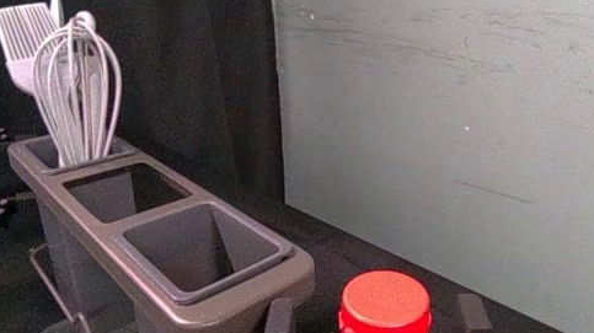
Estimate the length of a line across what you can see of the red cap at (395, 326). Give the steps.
Real size ≈ 2.5 cm
Edges: (340, 326), (429, 326)
Size in pixels = 429 - 340 = 89 px
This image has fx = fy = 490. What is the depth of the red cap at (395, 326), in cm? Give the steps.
Distance = focal length · real size / size in pixels = 490 · 2.5 / 89 = 13.8 cm
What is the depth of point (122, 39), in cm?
83.8
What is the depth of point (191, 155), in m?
0.97
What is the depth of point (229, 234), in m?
0.23
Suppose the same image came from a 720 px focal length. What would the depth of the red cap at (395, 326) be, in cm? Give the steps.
Distance = focal length · real size / size in pixels = 720 · 2.5 / 89 = 20.2 cm
